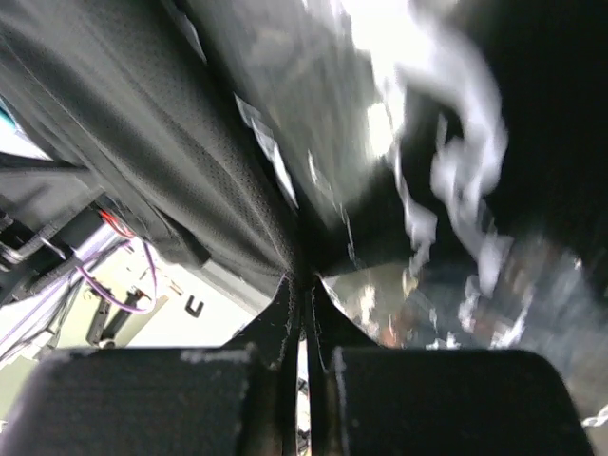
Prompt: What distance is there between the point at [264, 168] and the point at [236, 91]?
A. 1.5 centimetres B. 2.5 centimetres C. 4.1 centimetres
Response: B

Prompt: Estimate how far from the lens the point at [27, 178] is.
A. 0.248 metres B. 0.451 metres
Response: A

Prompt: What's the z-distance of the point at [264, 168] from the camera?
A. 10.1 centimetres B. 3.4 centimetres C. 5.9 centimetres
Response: A

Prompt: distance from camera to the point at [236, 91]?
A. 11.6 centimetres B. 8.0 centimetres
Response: B

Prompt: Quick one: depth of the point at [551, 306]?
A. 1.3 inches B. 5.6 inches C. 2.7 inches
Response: C

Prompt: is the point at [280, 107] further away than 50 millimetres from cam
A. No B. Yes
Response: B

